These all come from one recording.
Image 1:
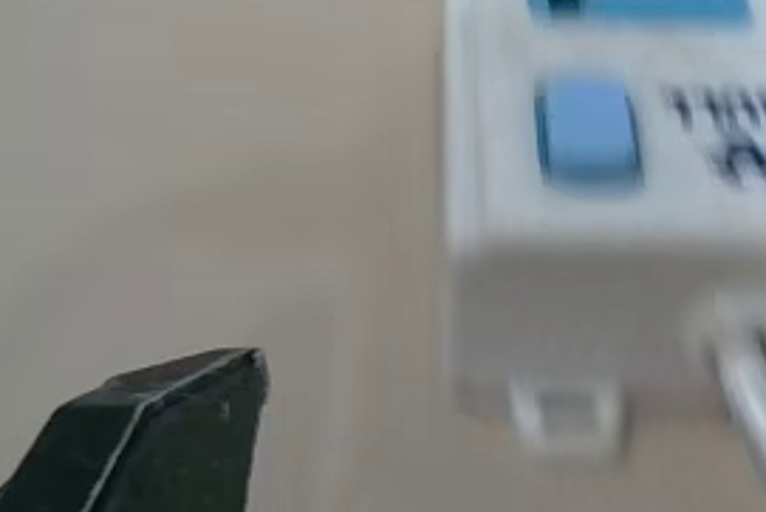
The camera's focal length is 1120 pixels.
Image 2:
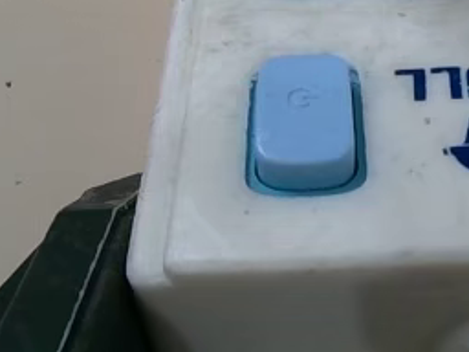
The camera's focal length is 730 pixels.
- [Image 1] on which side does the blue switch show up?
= right
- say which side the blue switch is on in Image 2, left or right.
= right
